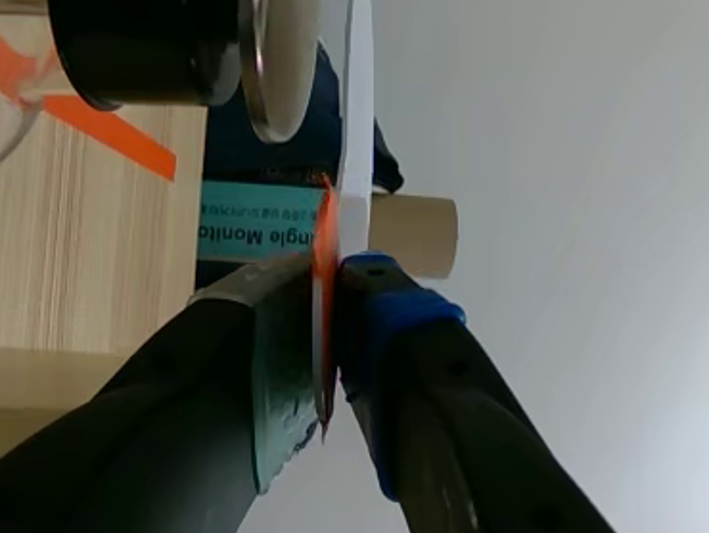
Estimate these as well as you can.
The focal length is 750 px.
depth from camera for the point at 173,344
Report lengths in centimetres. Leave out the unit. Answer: 9.3
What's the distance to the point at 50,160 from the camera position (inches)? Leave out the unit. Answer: 14.4
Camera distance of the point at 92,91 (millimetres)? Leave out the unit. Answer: 144
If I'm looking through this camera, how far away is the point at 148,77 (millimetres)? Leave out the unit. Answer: 139
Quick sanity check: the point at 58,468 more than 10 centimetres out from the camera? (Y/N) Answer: N.
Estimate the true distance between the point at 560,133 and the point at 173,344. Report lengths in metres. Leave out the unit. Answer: 1.088
